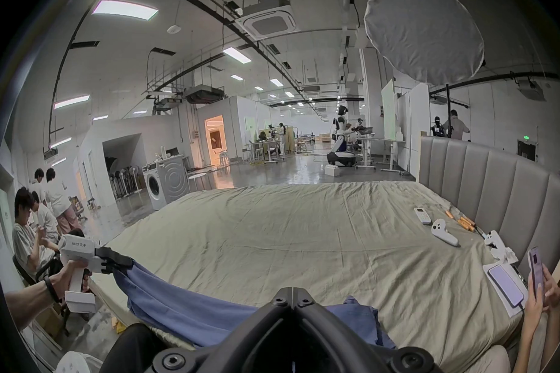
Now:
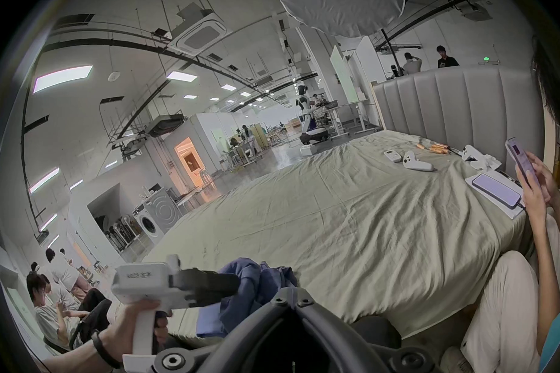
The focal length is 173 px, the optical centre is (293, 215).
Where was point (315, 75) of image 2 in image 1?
[361, 100]
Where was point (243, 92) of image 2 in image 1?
[288, 92]
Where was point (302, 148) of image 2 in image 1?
[327, 167]
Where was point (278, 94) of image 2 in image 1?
[319, 106]
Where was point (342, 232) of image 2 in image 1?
[361, 286]
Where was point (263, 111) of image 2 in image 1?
[299, 116]
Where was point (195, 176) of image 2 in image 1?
[214, 154]
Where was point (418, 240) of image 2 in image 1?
[429, 318]
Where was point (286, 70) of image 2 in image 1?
[335, 85]
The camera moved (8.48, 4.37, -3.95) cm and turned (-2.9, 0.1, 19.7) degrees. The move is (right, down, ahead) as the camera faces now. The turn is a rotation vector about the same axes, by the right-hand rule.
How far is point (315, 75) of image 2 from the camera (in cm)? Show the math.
In image 1: (361, 100)
Lens distortion: too large to triangulate
Depth by eye ≈ 553.0 cm
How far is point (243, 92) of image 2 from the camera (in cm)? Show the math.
In image 1: (288, 92)
Lens distortion: too large to triangulate
Depth by eye ≈ 620.8 cm
